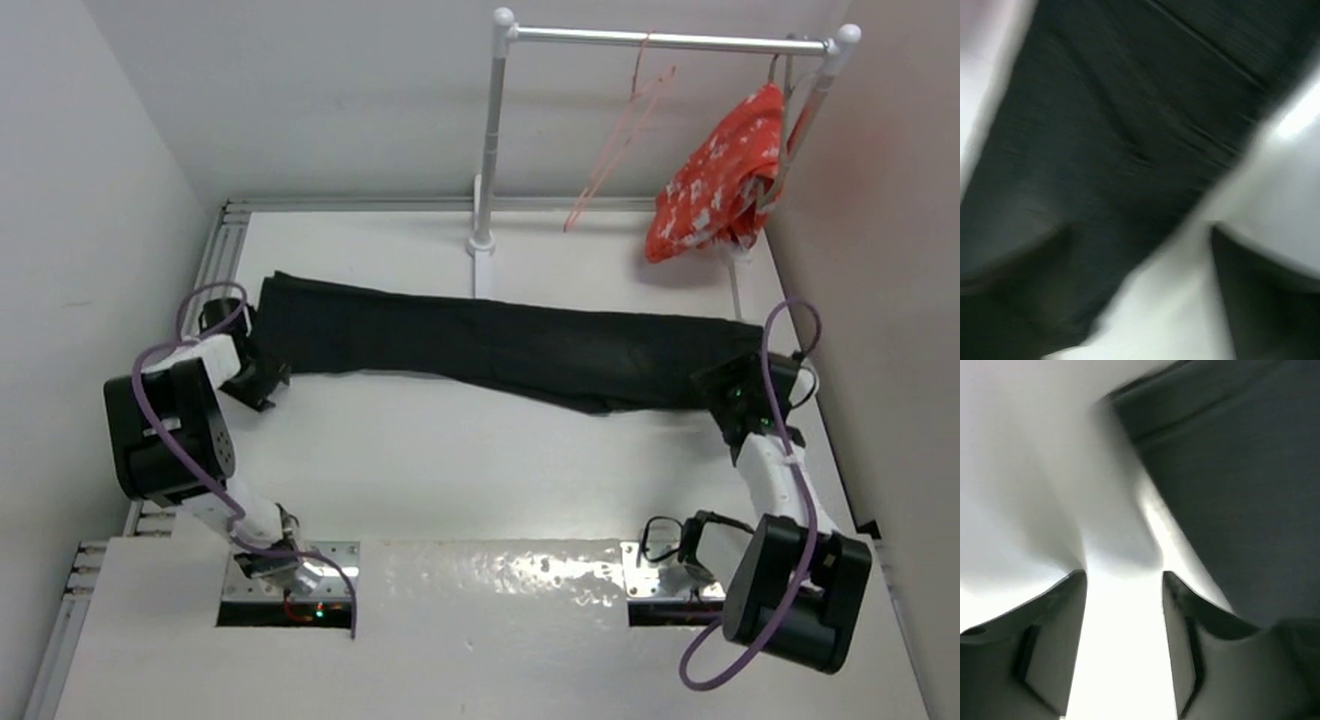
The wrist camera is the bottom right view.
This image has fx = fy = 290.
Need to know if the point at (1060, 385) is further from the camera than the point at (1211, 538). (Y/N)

N

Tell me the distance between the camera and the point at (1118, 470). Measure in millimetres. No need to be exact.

Its depth is about 131 millimetres.

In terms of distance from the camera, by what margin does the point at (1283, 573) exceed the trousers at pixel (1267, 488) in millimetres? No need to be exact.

The point at (1283, 573) sits 40 millimetres further back.

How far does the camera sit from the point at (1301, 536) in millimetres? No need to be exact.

Estimated at 167 millimetres.

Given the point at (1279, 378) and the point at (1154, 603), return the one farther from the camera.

The point at (1154, 603) is more distant.

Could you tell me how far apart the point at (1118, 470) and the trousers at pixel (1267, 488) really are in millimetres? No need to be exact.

Around 74 millimetres.

